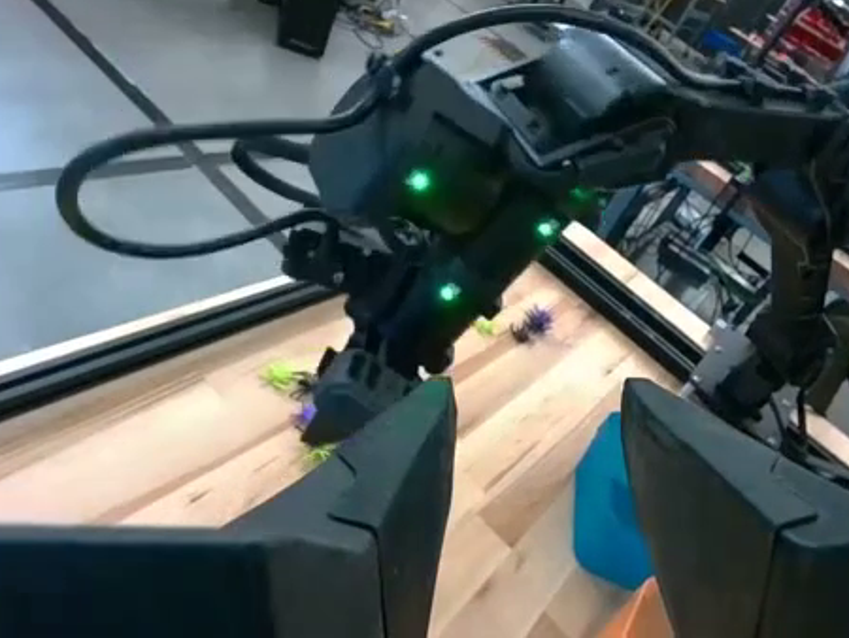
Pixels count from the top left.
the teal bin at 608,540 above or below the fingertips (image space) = below
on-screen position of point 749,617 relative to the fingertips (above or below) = below
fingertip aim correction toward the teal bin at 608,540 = right: 8 cm, down: 27 cm
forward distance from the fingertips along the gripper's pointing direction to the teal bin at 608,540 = 28 cm
